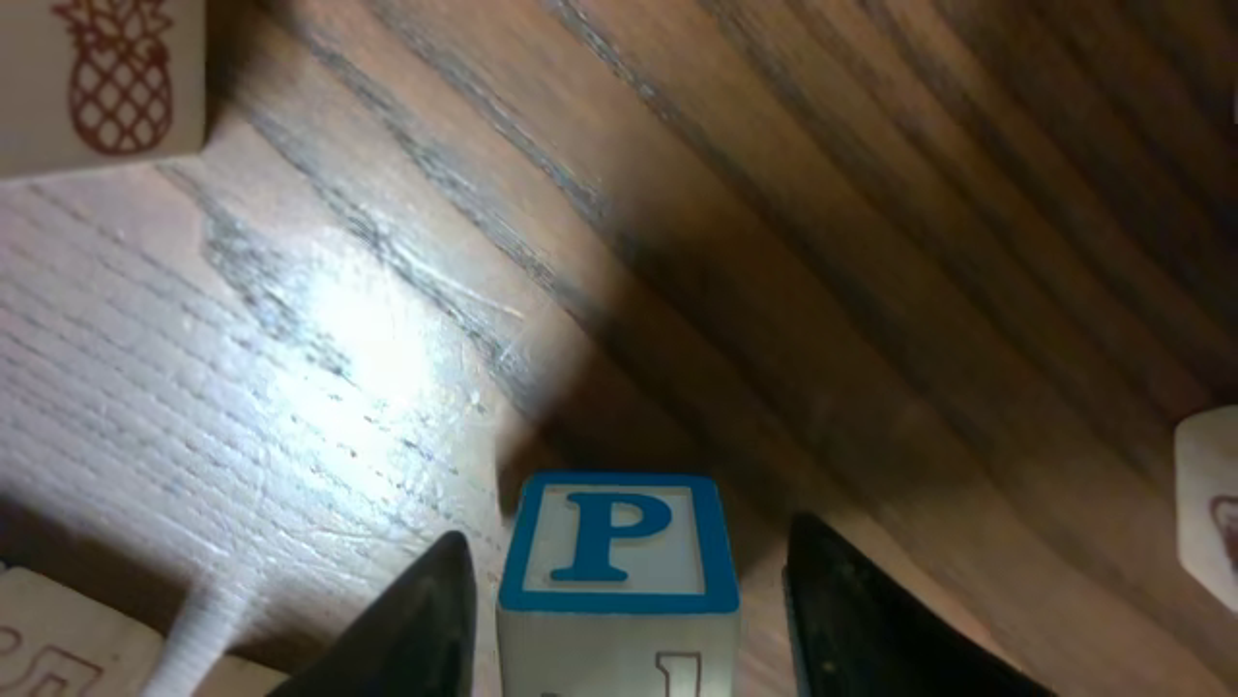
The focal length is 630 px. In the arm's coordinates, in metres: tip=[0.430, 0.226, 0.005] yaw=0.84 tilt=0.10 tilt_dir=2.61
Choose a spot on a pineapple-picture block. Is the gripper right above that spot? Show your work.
Pineapple-picture block: at (107, 78)
Spot straight below the gripper: (611, 576)
Error right in the picture ≈ -0.054 m
Error up in the picture ≈ 0.070 m
Picture right, in the arm's axes = (cos(yaw), sin(yaw)) = (cos(0.84), sin(0.84)) = (0.667, 0.745)
Picture up, in the arm's axes = (-sin(yaw), cos(yaw)) = (-0.745, 0.667)
Move = error right × picture right + error up × picture up = -0.054 × (0.667, 0.745) + 0.070 × (-0.745, 0.667) = (-0.088, 0.006) m
New position = tip + move = (0.430, 0.226) + (-0.088, 0.006) = (0.342, 0.232) m
Length of the move = √((-0.088)² + 0.006²) = 0.088 m
Lined up (within 0.02 m)? 0.088 ≥ 0.02, so no
